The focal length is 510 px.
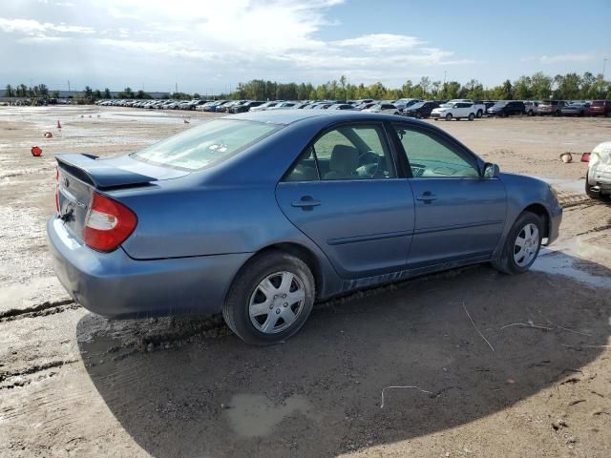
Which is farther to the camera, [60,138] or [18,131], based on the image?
[18,131]

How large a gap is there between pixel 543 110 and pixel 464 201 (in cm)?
5407

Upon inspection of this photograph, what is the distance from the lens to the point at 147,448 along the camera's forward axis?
2615 mm

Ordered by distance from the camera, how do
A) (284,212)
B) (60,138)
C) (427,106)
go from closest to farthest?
1. (284,212)
2. (60,138)
3. (427,106)

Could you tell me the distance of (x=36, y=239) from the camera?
6.05m

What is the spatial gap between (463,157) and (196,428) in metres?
3.33

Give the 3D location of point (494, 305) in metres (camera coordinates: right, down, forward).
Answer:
(1.67, 0.68, 4.51)

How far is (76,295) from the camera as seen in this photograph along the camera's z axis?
316 cm

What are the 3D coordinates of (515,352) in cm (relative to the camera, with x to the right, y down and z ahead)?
(152, 90, 369)

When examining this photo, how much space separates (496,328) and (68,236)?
3.28 m

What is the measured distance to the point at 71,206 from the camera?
11.5 ft

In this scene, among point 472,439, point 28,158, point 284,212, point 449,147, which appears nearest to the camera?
point 472,439

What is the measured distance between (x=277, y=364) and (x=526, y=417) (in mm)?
1561

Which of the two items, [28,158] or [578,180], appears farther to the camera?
[28,158]

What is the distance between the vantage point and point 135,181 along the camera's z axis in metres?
3.18

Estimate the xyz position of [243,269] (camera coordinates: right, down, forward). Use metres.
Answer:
(-0.41, 0.27, 3.42)

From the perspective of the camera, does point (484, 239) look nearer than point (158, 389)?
No

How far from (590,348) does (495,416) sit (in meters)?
1.33

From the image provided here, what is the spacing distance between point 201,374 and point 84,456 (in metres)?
0.88

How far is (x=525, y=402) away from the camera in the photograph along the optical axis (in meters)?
3.10

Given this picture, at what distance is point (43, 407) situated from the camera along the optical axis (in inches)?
115

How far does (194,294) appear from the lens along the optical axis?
3.24 metres

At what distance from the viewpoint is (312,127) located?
151 inches
